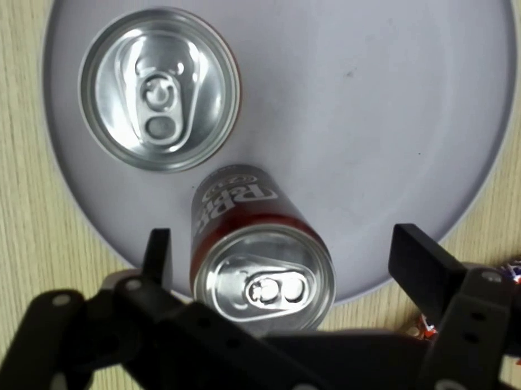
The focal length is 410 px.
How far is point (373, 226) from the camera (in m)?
0.259
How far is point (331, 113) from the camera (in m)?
0.242
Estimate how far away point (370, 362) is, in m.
0.085
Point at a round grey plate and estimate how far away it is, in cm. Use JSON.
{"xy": [378, 79], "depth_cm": 23.8}
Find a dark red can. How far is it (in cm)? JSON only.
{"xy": [261, 263], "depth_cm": 15.2}
